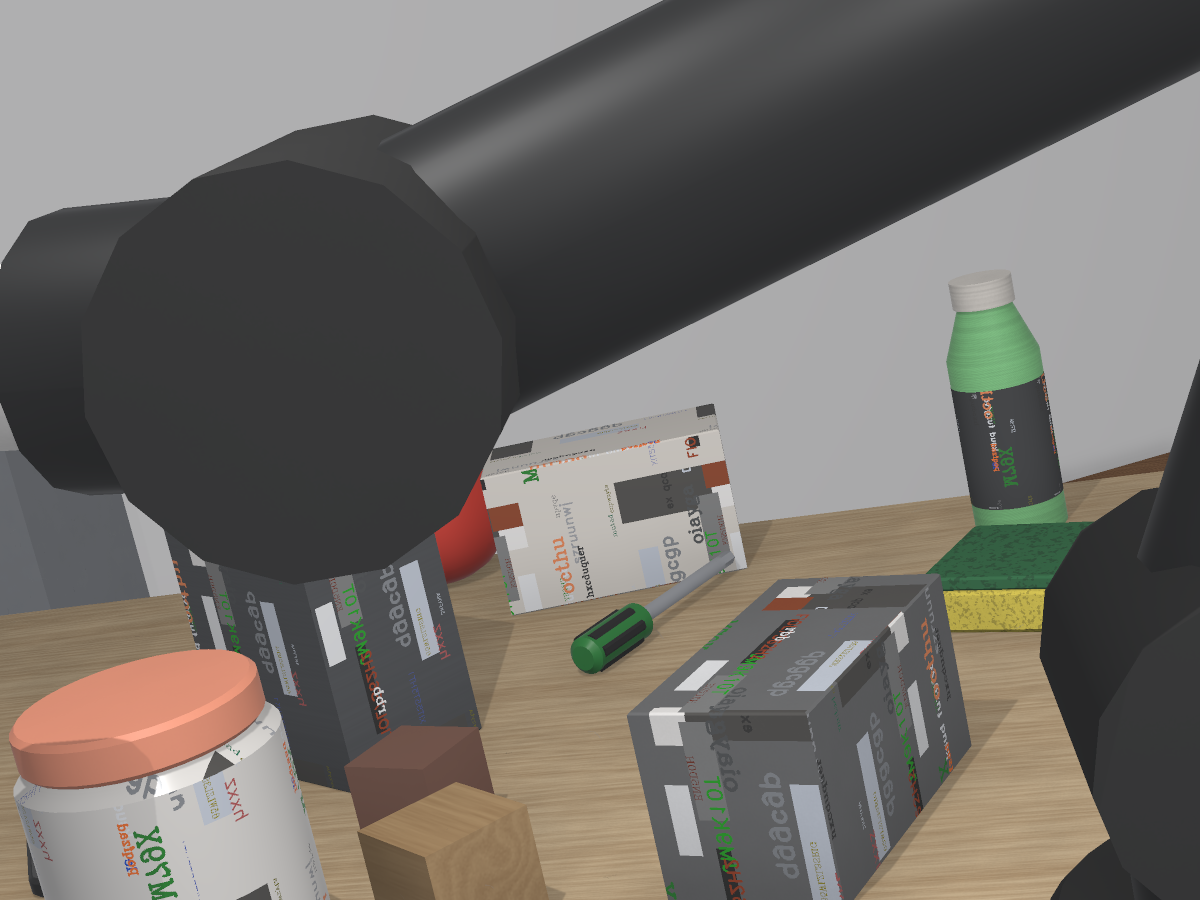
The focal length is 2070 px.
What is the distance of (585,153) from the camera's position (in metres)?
0.446

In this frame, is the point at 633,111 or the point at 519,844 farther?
the point at 519,844

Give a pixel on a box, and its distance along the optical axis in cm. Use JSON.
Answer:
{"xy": [802, 739], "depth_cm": 65.7}

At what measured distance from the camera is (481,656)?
0.999 m

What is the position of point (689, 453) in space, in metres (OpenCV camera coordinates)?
(0.044, 0.002, 1.029)

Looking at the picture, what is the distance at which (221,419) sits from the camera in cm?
43.6

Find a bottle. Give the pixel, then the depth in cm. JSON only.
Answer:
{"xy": [1002, 406], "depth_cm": 98.2}

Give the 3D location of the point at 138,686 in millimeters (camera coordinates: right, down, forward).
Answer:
(-151, 77, 675)

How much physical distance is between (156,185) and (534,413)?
2.501ft

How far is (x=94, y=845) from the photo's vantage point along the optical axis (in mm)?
634

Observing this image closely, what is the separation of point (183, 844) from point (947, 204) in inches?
130.12

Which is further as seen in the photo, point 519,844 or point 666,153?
point 519,844

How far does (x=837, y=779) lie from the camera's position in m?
0.670

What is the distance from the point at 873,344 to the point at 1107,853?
3.252 m

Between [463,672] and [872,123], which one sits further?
[463,672]

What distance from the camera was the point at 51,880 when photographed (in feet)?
2.132

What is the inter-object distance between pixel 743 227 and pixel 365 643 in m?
0.444

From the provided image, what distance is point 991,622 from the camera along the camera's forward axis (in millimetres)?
881

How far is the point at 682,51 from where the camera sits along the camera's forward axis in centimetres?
45.1
